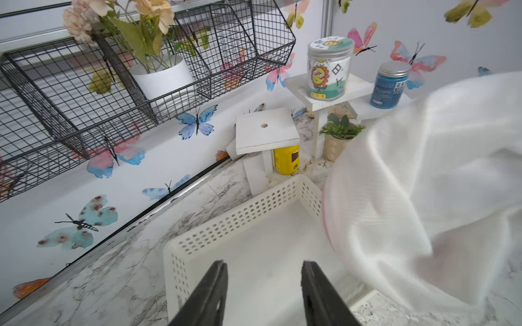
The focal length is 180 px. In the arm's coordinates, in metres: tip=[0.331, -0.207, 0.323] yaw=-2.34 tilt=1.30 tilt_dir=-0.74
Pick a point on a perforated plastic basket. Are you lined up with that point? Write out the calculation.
Perforated plastic basket: at (225, 222)
Spot straight below the gripper: below the picture
Error right in the picture ~ -0.114 m
Error up in the picture ~ 0.185 m
Picture right, in the arm's axes = (cos(yaw), sin(yaw)) = (cos(-2.34), sin(-2.34)) = (-0.696, -0.718)
Picture up, in the arm's axes = (-sin(yaw), cos(yaw)) = (0.718, -0.696)
Move = error right * picture right + error up * picture up = -0.114 * (-0.696, -0.718) + 0.185 * (0.718, -0.696) = (0.212, -0.047) m
Goal = tip + move = (0.331, -0.207) + (0.212, -0.047) = (0.543, -0.254) m
Length of the move = sqrt(0.212**2 + (-0.047)**2) = 0.217 m
Lined up (within 0.02 m)? 0.217 >= 0.02, so no
